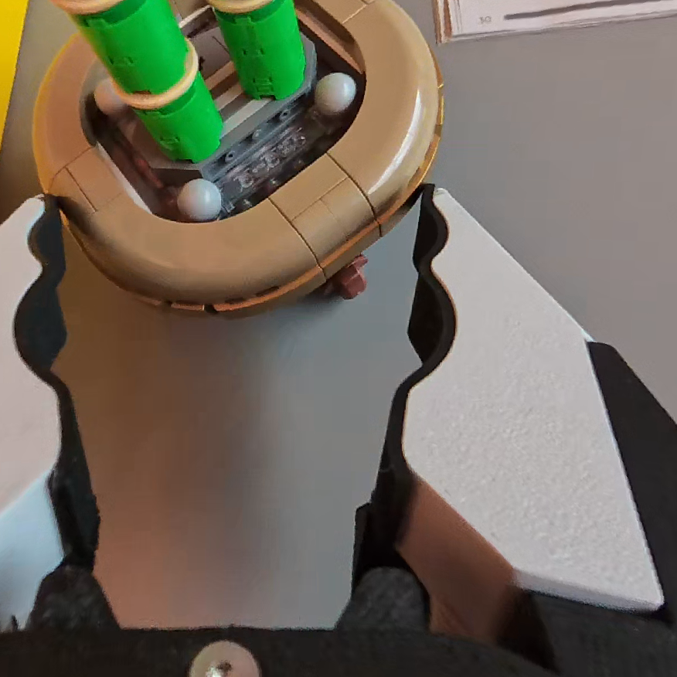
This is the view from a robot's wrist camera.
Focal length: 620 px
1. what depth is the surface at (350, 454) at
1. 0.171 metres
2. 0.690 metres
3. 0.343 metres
1
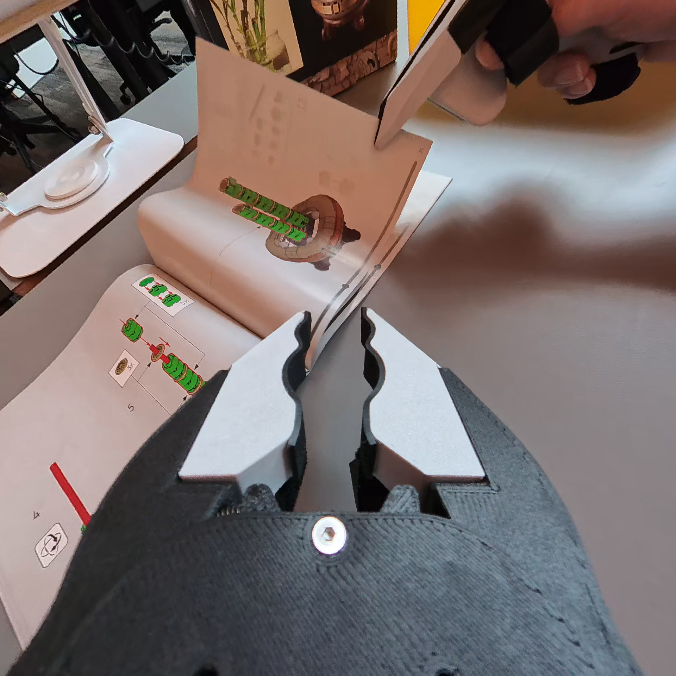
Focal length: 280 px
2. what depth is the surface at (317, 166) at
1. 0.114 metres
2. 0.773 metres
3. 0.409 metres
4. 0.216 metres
4
